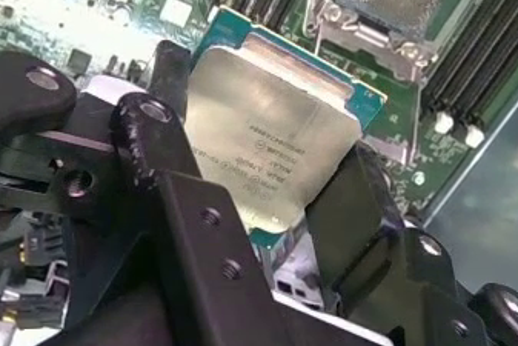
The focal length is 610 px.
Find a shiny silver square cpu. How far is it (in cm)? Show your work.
Pixel: (268, 149)
Endpoints: (191, 73), (330, 176)
Size in pixels = √((330 - 191)² + (176 - 73)²) = 173 px
Physical size ≈ 4.2 cm
Depth = focal length × physical size / size in pixels = 610 × 4.2 / 173 = 14.8 cm
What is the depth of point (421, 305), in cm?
9.6
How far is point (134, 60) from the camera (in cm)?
32.1
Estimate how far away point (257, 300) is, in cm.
7.5
